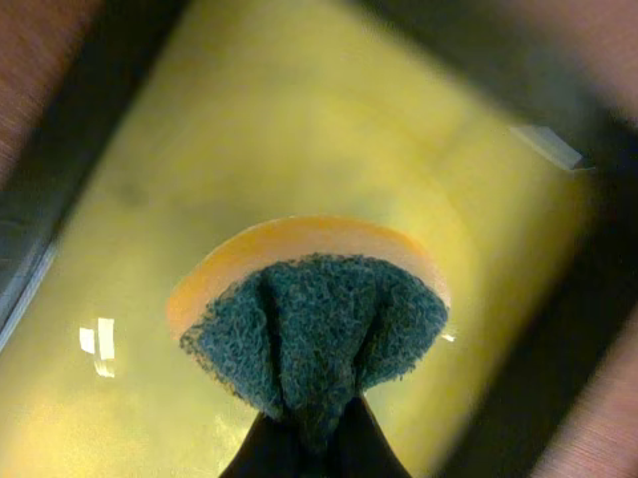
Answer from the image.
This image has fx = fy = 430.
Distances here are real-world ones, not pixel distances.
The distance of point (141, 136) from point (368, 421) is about 113 mm.
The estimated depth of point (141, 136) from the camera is 138 mm.
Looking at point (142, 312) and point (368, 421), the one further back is point (142, 312).
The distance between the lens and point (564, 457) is 183 mm.
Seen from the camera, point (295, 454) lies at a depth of 61 mm.
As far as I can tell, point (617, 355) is 177 mm from the camera.
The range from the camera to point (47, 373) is 146 mm.
